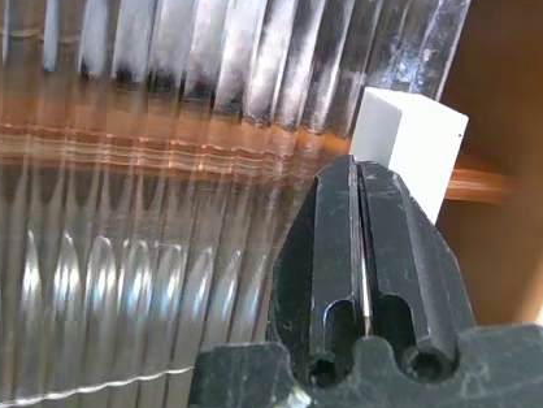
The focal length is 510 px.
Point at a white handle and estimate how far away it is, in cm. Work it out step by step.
Pixel: (412, 146)
Edges: (353, 134), (453, 167)
Span in pixels = √((453 - 353)² + (167 - 134)²) = 105 px
Actual span ≈ 2.4 cm
Depth = focal length · actual span / span in pixels = 510 · 2.4 / 105 = 11.7 cm
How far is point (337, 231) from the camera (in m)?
0.081
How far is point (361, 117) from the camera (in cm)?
12.2
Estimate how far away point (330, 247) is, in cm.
7.8
